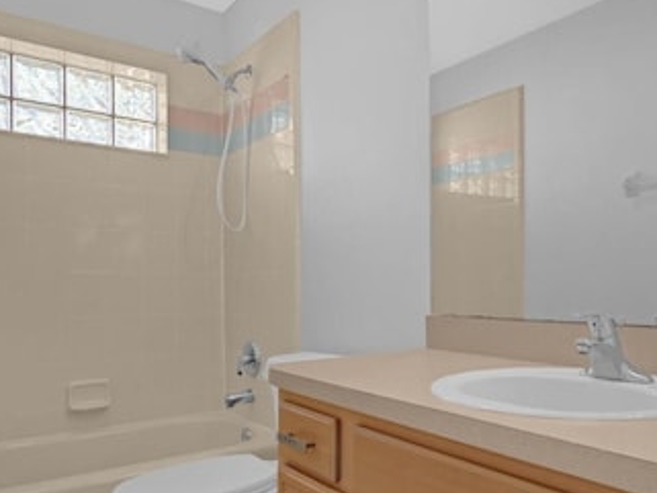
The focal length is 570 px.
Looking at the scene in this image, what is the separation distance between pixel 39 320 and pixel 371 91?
5.79ft

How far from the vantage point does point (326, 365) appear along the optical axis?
134cm

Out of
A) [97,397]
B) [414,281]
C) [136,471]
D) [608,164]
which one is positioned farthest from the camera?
[97,397]

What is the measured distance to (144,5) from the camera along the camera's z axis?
2956 mm

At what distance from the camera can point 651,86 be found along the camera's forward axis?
1.12 m

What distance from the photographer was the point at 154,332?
287cm

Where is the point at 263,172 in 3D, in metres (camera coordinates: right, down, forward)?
(-0.28, -0.33, 2.70)

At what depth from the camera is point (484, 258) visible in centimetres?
149

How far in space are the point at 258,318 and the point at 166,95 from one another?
3.98 ft

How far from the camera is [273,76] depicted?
2.61 meters

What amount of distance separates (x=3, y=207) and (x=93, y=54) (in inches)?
32.0

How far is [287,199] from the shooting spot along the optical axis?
8.10 ft

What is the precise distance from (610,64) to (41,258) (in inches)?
94.4

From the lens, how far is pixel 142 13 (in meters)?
2.95

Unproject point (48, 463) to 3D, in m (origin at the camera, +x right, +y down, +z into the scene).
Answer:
(-1.16, 0.93, 2.49)

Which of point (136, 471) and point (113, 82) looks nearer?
point (136, 471)

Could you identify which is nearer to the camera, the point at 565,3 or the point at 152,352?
the point at 565,3

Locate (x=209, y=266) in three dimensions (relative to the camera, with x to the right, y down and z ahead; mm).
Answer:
(-590, 118, 3029)

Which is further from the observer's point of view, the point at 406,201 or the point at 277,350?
the point at 277,350

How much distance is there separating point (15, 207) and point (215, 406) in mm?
1279

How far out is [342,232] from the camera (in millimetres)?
2090

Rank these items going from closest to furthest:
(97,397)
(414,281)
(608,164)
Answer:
(608,164) → (414,281) → (97,397)

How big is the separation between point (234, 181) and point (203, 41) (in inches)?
28.8
